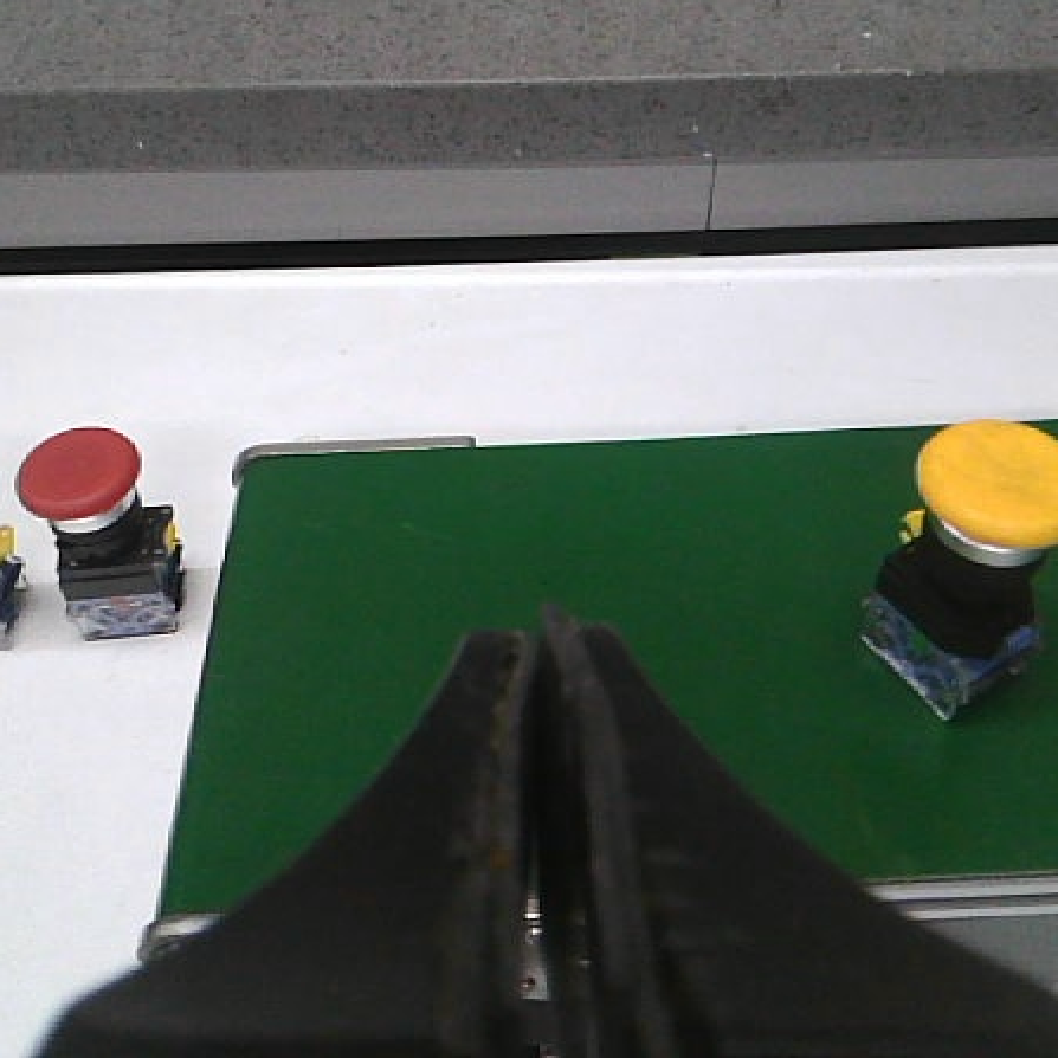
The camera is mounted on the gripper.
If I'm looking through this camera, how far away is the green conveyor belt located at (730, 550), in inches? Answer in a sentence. In camera coordinates, the green conveyor belt located at (730, 550) has a depth of 13.8 in.
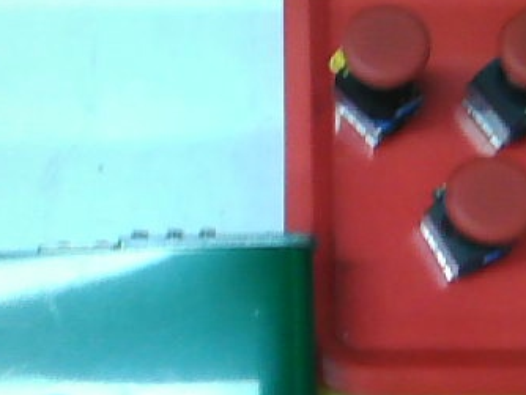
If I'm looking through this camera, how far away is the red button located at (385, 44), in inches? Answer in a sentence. In camera coordinates, the red button located at (385, 44) has a depth of 12.9 in.
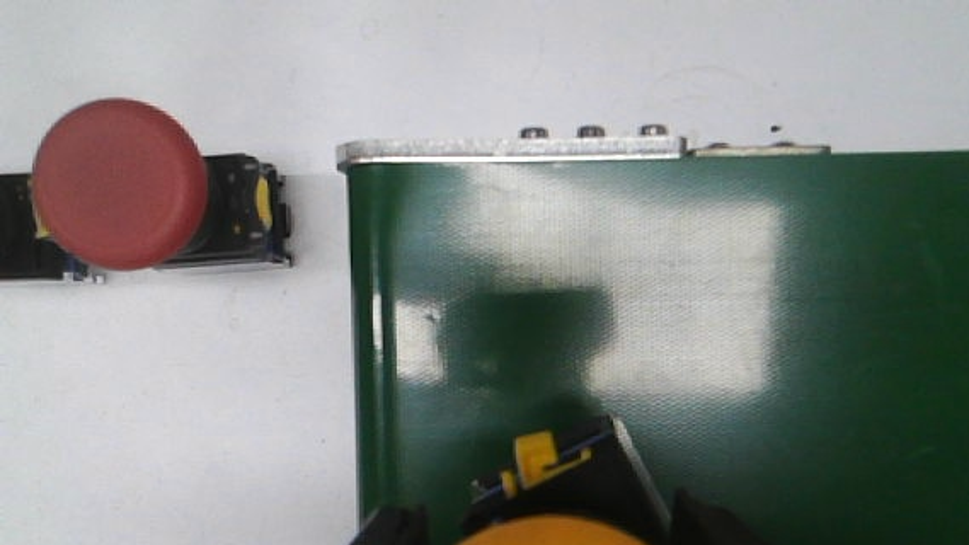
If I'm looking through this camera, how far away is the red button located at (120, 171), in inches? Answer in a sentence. In camera coordinates, the red button located at (120, 171) has a depth of 7.4 in.
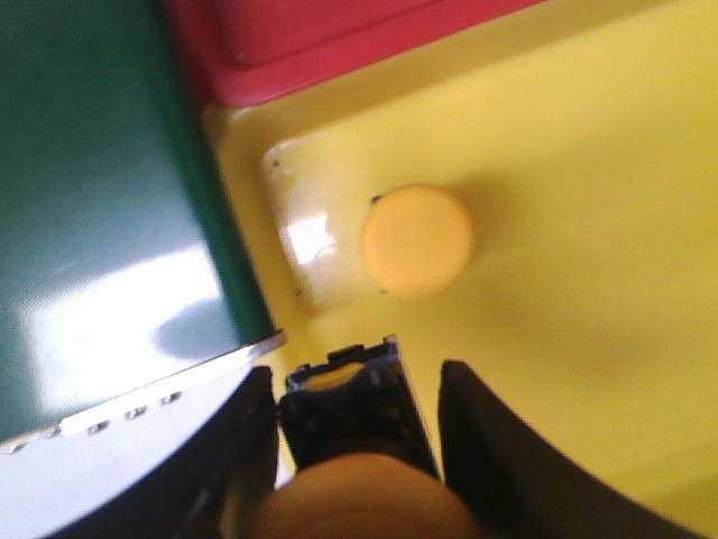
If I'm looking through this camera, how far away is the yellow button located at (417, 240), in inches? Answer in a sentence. In camera coordinates, the yellow button located at (417, 240) has a depth of 7.3 in.
